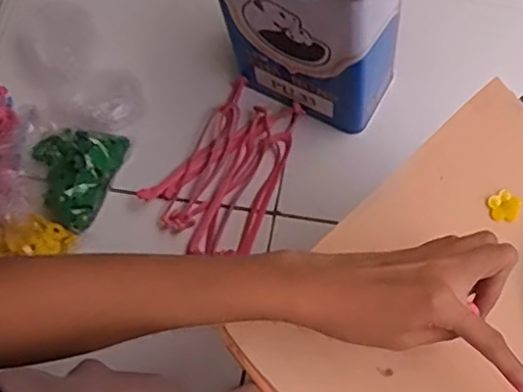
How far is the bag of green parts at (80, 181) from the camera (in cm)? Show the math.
Opposite edges: (80, 129), (80, 233)
Real size: about 11.7 cm
Size in pixels = 233 - 129 = 104 px
Focal length: about 610 px
Depth = focal length * real size / size in pixels = 610 * 11.7 / 104 = 68.6 cm
